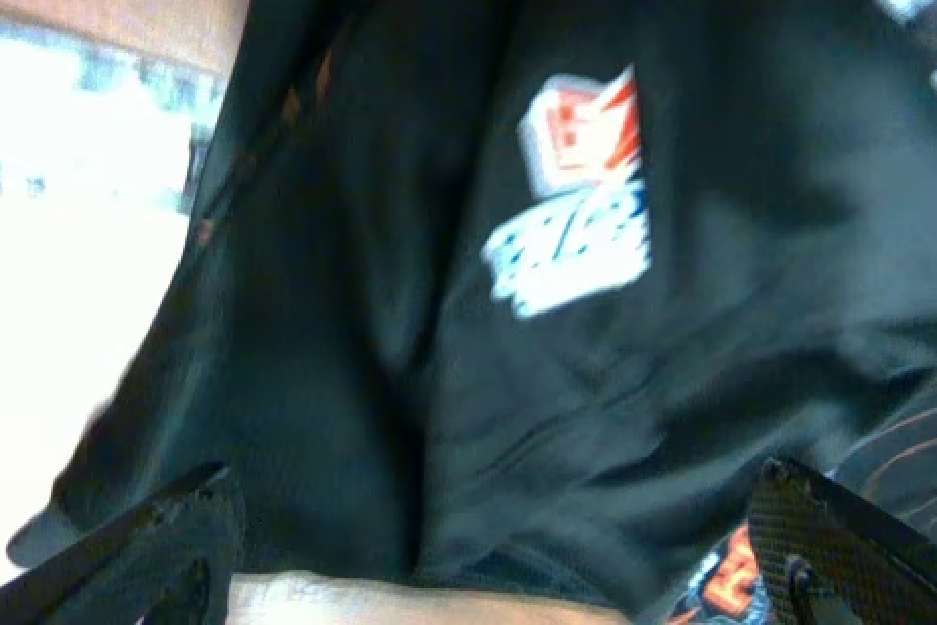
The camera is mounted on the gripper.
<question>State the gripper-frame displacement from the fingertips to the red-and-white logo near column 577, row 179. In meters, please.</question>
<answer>0.020 to the right, 0.021 up and 0.079 forward</answer>
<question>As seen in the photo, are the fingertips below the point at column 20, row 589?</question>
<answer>no</answer>
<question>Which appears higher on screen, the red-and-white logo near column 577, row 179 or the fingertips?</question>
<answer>the red-and-white logo near column 577, row 179</answer>
